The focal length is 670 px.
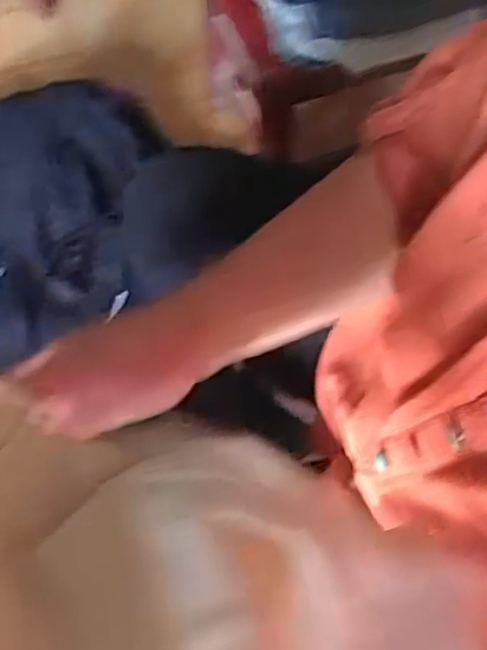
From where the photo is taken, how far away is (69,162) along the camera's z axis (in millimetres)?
878

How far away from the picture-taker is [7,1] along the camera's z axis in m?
1.332

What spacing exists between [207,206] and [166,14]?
0.783m

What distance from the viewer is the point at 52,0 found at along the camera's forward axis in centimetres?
137.7

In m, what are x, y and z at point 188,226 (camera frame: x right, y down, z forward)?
(-0.051, -0.092, 0.619)

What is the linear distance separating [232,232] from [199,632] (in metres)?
0.507

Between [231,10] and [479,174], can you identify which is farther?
[231,10]

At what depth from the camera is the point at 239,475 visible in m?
0.179

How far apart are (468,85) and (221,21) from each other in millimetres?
799

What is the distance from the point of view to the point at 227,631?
0.150m

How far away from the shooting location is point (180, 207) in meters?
0.613

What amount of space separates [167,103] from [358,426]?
999mm

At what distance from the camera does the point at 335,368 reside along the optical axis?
556 mm

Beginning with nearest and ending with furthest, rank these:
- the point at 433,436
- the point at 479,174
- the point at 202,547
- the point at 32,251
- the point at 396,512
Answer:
1. the point at 202,547
2. the point at 479,174
3. the point at 433,436
4. the point at 396,512
5. the point at 32,251

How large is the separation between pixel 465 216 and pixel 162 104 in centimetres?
109.8

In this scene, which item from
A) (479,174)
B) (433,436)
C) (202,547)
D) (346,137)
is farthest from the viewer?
(346,137)

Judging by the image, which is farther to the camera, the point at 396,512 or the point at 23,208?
the point at 23,208

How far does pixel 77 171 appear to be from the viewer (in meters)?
0.883

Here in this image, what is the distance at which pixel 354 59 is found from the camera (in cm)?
88.0

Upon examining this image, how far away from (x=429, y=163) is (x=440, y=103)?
0.119 ft

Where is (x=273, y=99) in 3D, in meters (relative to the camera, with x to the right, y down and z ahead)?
(0.044, -0.327, 0.949)

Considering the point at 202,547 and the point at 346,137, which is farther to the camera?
the point at 346,137

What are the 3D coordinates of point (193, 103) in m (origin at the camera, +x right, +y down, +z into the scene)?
(-0.103, -0.454, 1.339)
